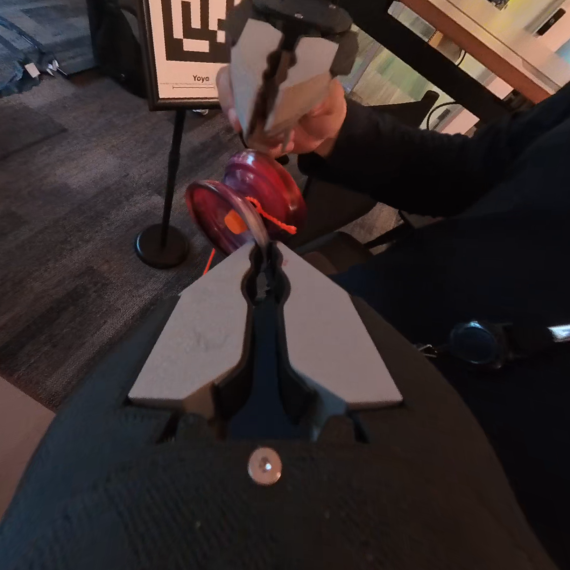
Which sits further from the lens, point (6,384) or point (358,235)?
Point (358,235)

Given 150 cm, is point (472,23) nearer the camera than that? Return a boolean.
True

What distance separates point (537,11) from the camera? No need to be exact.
211 cm

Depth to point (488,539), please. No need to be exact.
5 cm

